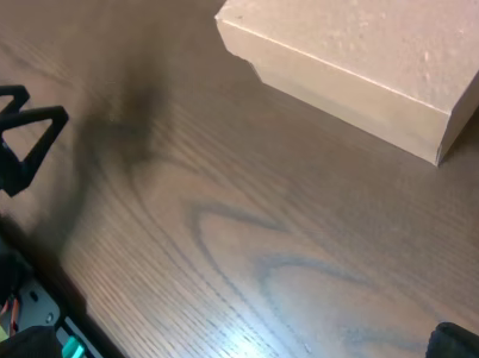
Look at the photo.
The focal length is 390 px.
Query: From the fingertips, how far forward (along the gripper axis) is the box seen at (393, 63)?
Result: The axial distance from the jaws to the box seen at (393, 63) is 18.9 cm.
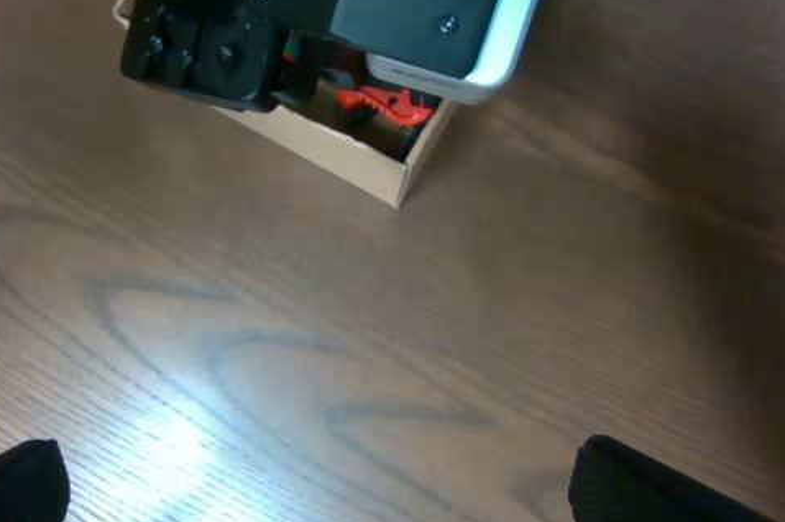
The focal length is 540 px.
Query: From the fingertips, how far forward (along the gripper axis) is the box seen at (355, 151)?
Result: The axial distance from the jaws to the box seen at (355, 151) is 22.5 cm.
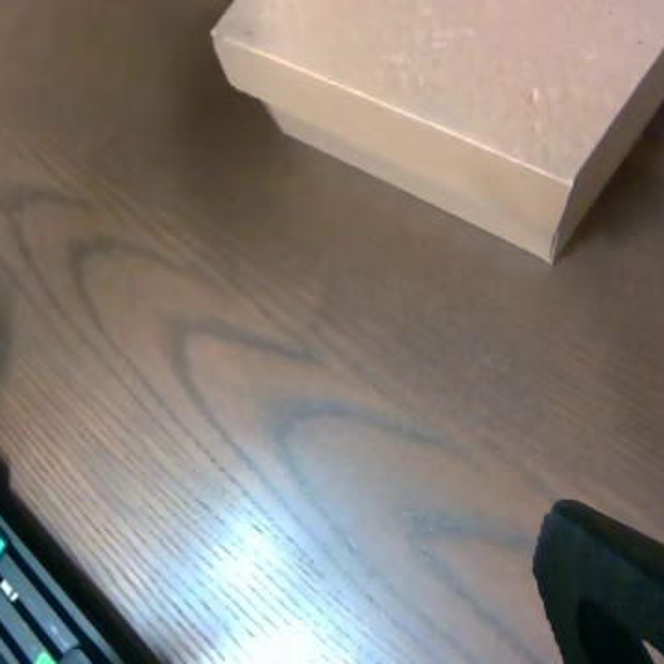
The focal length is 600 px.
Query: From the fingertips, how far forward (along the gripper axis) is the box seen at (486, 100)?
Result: The axial distance from the jaws to the box seen at (486, 100) is 19.1 cm.
